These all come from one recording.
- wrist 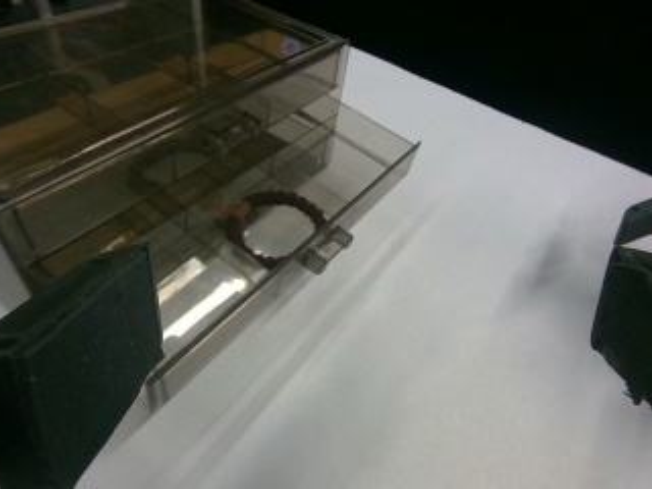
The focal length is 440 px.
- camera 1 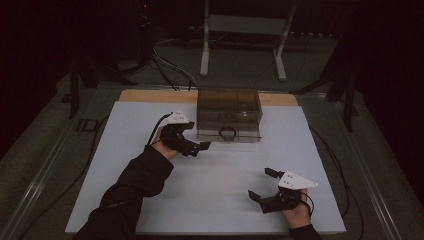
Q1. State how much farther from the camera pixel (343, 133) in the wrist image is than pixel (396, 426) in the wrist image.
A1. 10 cm

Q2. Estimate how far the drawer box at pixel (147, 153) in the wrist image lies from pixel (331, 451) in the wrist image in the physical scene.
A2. 17 cm

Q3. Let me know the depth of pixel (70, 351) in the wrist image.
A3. 6 cm

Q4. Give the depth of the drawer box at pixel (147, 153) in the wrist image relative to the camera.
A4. 20 cm

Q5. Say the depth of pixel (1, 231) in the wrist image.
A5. 16 cm

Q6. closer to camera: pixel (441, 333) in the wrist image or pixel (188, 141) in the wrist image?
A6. Pixel (188, 141) in the wrist image

